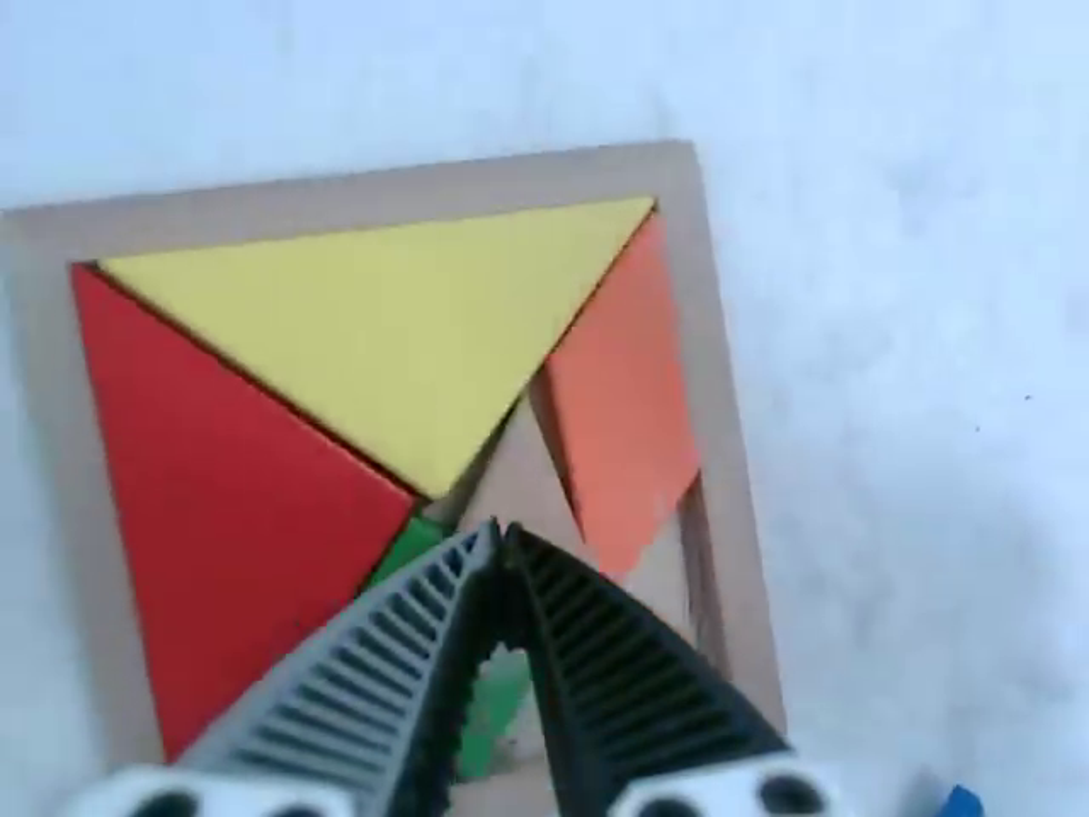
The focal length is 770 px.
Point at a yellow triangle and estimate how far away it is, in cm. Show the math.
Pixel: (376, 314)
Edge pixels: (374, 226), (403, 480)
Span in pixels = sqrt((403 - 374)**2 + (480 - 226)**2) = 256 px
Real span ~ 4.5 cm
Distance = focal length * real span / span in pixels = 770 * 4.5 / 256 = 13.5 cm
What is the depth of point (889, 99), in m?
0.162
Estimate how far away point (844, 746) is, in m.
0.162
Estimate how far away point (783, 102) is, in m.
0.158
